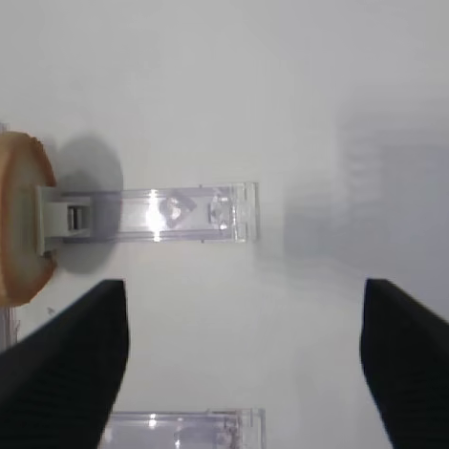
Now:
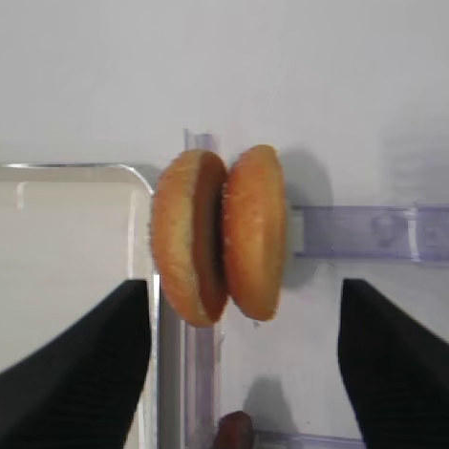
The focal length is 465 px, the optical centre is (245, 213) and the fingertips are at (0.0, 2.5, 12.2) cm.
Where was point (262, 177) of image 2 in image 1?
out of view
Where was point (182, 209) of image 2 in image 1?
out of view
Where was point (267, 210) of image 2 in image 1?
out of view
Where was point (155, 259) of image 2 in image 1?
out of view
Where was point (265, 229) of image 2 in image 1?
out of view
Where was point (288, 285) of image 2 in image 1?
[76, 270]
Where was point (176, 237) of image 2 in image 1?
out of view
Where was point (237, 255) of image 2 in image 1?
out of view
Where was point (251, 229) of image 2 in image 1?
out of view
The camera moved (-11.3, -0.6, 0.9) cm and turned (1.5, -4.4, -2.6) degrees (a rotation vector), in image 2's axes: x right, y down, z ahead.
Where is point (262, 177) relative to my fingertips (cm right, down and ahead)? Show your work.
In image 1: out of view, so can't triangulate
Depth ≈ 22.1 cm
Right of the camera = (x − centre x) × depth ÷ focal length = (262 − 245) × 22.1 ÷ 465 = 0.8 cm
Down from the camera = (y − centre y) × depth ÷ focal length = (177 − 213) × 22.1 ÷ 465 = -1.7 cm
Offset = (right, down, depth) − fingertips = (0.8, -1.7, 22.1) − (0.0, 2.5, 12.2) = (0.8, -4.2, 9.9) cm
Is that point where the fingertips would close? no
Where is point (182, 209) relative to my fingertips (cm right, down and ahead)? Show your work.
In image 1: out of view, so can't triangulate
Depth ≈ 20.7 cm
Right of the camera = (x − centre x) × depth ÷ focal length = (182 − 245) × 20.7 ÷ 465 = -2.8 cm
Down from the camera = (y − centre y) × depth ÷ focal length = (209 − 213) × 20.7 ÷ 465 = -0.2 cm
Offset = (right, down, depth) − fingertips = (-2.8, -0.2, 20.7) − (0.0, 2.5, 12.2) = (-2.8, -2.7, 8.5) cm
Is that point where the fingertips would close? no
